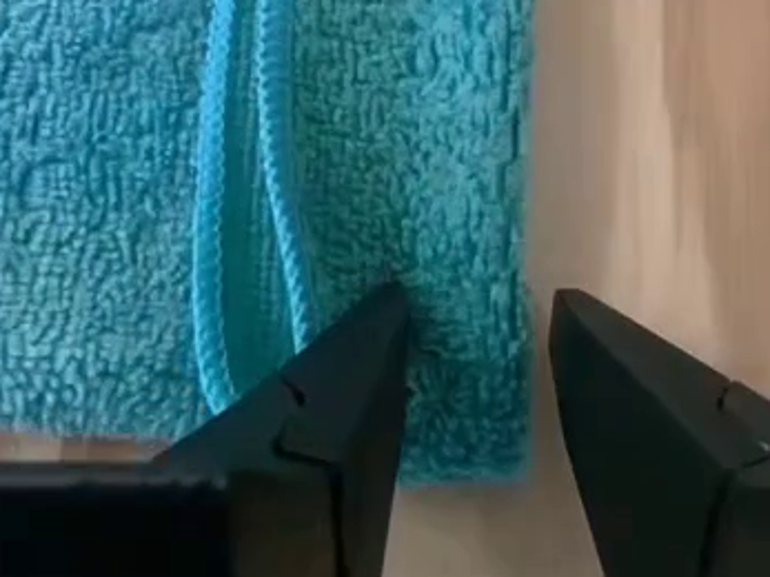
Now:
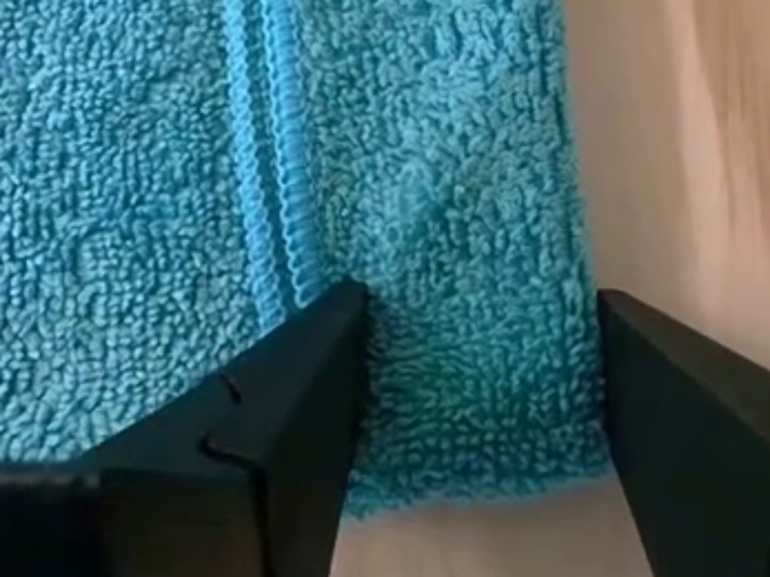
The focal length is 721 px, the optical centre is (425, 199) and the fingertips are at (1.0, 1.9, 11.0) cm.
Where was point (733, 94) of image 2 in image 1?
[689, 130]
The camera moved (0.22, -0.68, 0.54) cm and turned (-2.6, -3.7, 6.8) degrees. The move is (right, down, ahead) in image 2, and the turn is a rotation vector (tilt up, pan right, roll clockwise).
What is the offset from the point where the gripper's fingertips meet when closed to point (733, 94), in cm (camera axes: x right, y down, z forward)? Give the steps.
Same point in image 1: (689, 130)
Lens distortion: small
Without the rotation = (689, 130) rotated by (2.6, 3.7, -6.8) degrees = (733, 60)
Disparity in y = 60 - 94 = -34 px
Pixels from centre = 60 - 199 = -139 px
Depth = (focal length · move down - pixels from centre · move ahead) / disparity = (721 · (-0.68) - (-139) · 0.54) / (-34) = (-490.28 - (-75.06)) / (-34) = -415.22 / (-34) = 12.2 cm
Right of the camera = (x - centre x) · depth / focal length = (733 - 425) · 12.2 / 721 = 5.2 cm
Down from the camera = (y - centre y) · depth / focal length = (94 - 199) · 12.2 / 721 = -1.8 cm
From the fingertips = (right, down, depth) - fingertips = (5.2, -1.8, 12.2) - (1.0, 1.9, 11.0) = (4.2, -3.7, 1.2) cm
Between the fingers? no
